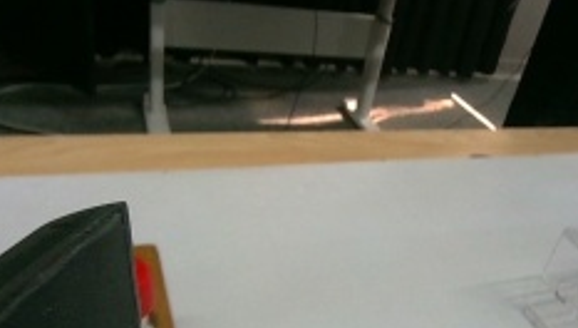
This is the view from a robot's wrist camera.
Along the viewing direction, how far away is the spot at column 249, row 301?
Answer: 0.33 m
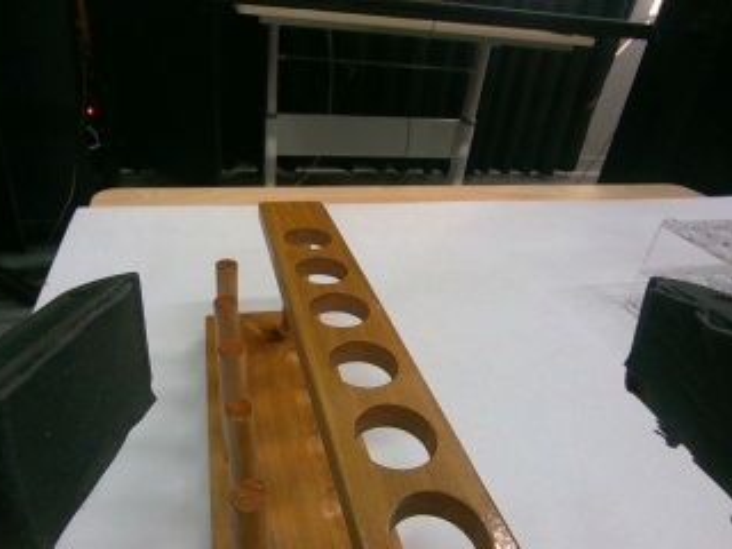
Along the viewing direction, how far away is the spot at column 456, row 376?
Answer: 0.29 m
